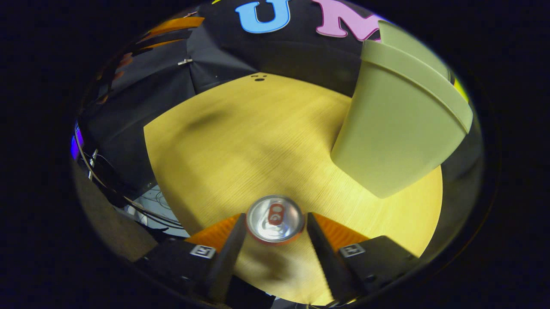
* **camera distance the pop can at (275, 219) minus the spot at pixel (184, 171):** -135 mm
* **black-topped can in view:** Nope
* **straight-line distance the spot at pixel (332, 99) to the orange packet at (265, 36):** Orange packet not visible
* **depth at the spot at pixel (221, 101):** 458 mm
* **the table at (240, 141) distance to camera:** 313 mm
